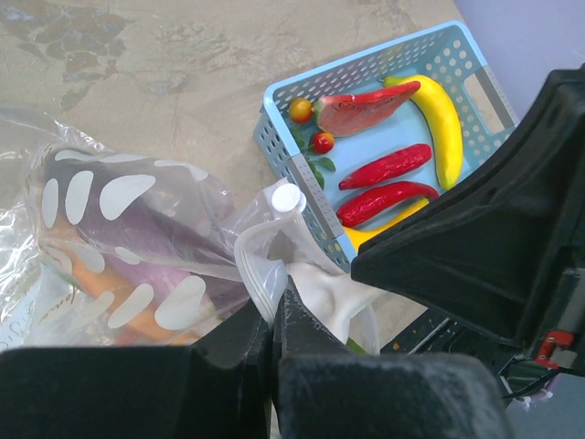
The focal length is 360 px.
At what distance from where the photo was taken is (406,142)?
461 millimetres

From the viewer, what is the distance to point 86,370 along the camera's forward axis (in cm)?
3.2

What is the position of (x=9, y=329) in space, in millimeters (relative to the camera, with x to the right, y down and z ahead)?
(-223, 83, 273)

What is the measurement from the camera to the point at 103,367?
3.2 cm

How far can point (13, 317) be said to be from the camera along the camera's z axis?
0.902 ft

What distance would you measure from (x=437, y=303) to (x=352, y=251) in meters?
0.145

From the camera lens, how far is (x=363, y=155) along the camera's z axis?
16.99 inches

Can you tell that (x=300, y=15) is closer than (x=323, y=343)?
No

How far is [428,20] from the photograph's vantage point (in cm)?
52.7

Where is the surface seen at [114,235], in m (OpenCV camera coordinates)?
(-0.110, 0.008, 0.212)

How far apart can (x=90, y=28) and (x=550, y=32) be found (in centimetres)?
60.4

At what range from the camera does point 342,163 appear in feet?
1.371

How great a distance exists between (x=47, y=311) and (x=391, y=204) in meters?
0.341

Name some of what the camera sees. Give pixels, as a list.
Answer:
- zip-top bag [137, 229]

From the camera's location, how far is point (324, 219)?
30.7 cm

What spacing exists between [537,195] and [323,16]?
42.4 centimetres

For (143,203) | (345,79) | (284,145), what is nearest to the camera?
(143,203)

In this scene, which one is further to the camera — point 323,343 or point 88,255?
point 88,255
